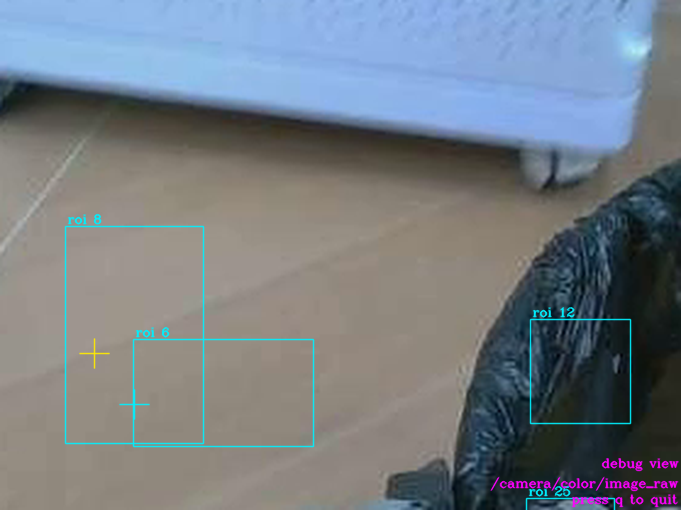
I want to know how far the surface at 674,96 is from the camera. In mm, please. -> 849
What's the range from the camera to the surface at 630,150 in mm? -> 785
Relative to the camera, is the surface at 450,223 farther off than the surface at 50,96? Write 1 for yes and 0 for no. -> 0
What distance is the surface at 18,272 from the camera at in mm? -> 667
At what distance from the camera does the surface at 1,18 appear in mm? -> 720
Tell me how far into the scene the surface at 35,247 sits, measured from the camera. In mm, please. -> 687
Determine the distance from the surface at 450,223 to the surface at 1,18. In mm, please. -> 359
